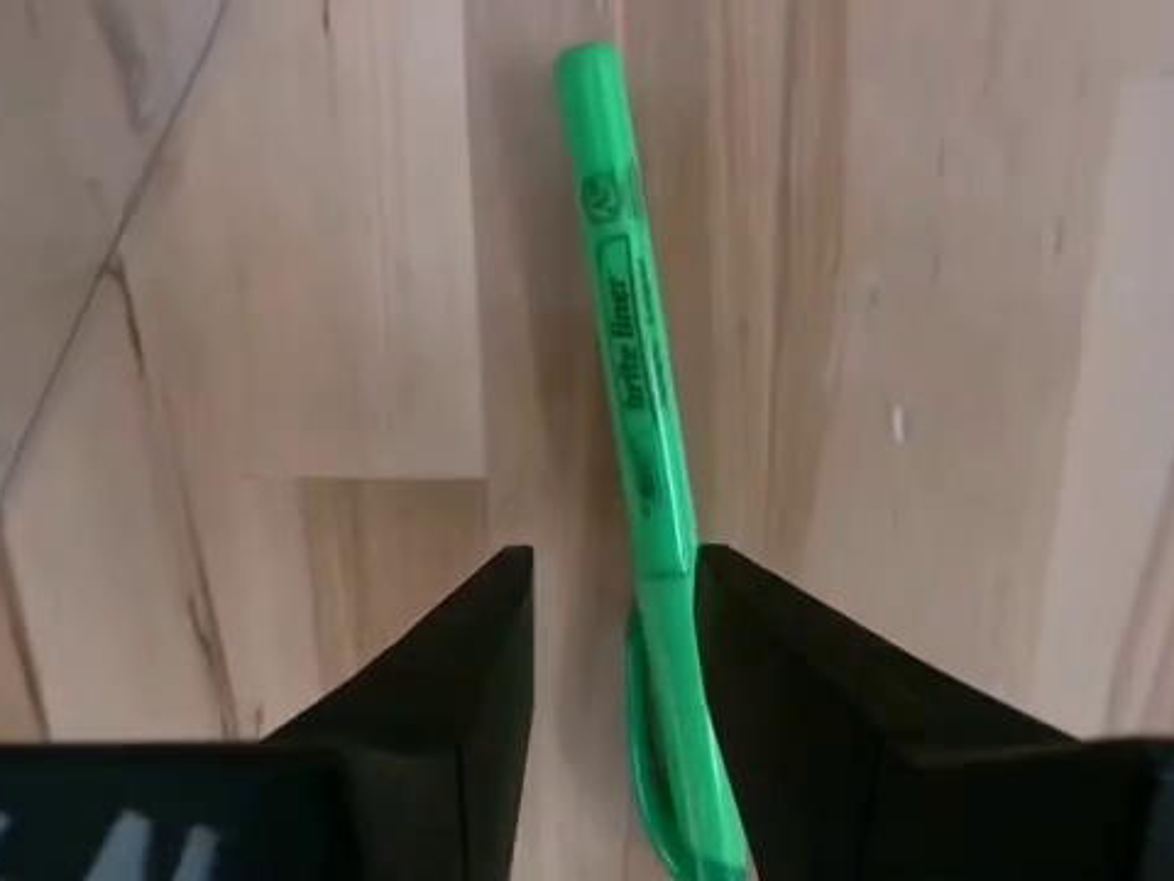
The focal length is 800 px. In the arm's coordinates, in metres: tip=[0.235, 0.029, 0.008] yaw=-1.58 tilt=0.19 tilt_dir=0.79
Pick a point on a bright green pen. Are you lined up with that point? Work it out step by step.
Bright green pen: pixel (627, 368)
Spot straight below the gripper: (626, 545)
Gap right in the picture ≈ 0.000 m
Gap up in the picture ≈ 0.027 m
Picture right, in the arm's axes = (cos(yaw), sin(yaw)) = (cos(-1.58), sin(-1.58)) = (-0.009, -1.000)
Picture up, in the arm's axes = (-sin(yaw), cos(yaw)) = (1.000, -0.009)
Move = gap right × picture right + gap up × picture up = 0.000 × (-0.009, -1.000) + 0.027 × (1.000, -0.009) = (0.027, 0.000) m
New position = tip + move = (0.235, 0.029) + (0.027, 0.000) = (0.262, 0.029) m
Length of the move = √(0.027² + 0.000²) = 0.027 m
Lined up (within 0.02 m)? 0.027 ≥ 0.02, so no
